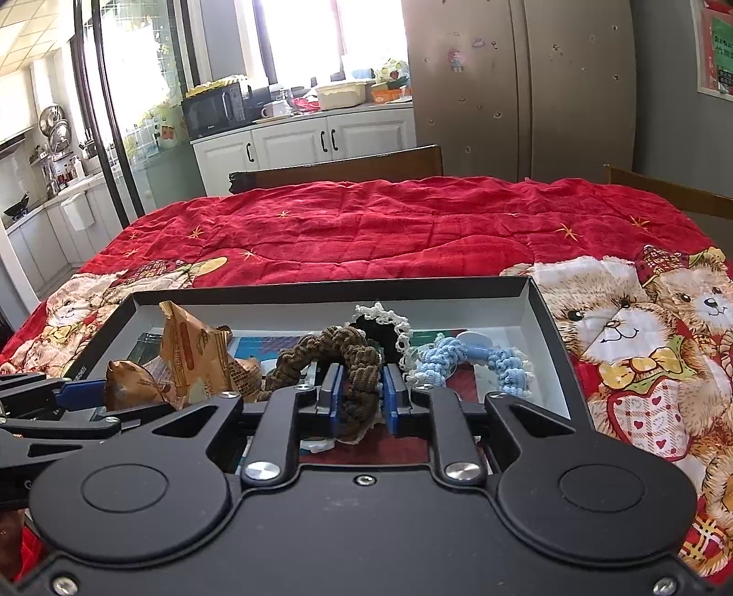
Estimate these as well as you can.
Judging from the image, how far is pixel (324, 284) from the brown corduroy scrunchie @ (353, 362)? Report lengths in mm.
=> about 89 millimetres
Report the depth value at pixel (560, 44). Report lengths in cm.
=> about 82.9 centimetres
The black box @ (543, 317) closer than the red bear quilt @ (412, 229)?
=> yes
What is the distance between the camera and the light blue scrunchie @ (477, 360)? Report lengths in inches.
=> about 6.9 inches
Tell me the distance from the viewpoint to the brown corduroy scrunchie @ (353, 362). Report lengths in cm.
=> about 14.8 centimetres
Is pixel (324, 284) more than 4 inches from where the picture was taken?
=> yes
